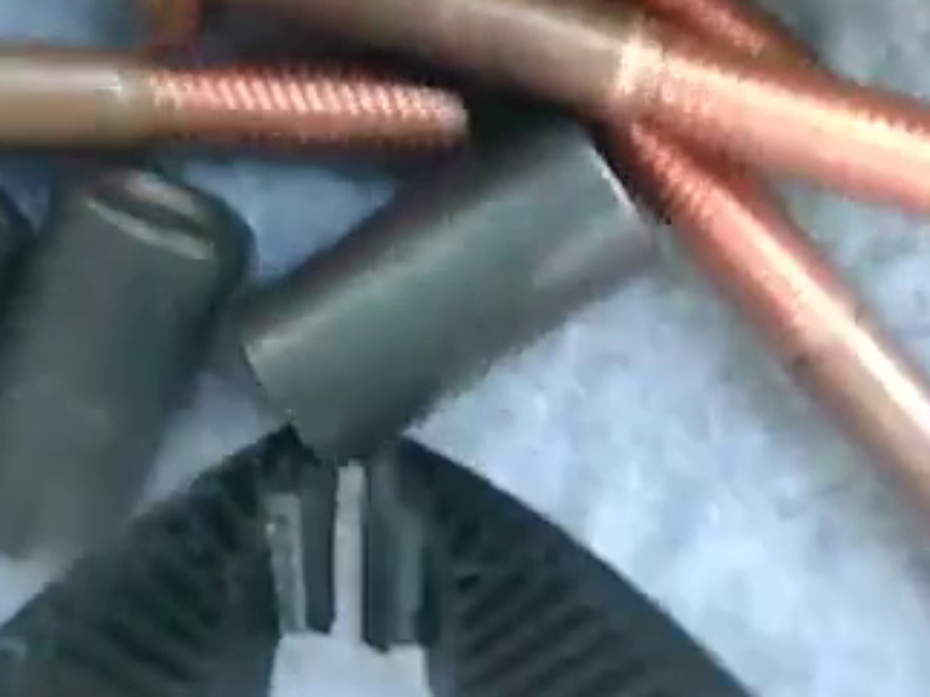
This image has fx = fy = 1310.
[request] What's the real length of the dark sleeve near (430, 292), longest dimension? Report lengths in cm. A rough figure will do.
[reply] 4cm
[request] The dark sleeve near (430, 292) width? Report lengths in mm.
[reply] 17mm
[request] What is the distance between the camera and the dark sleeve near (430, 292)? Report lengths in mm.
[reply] 114mm
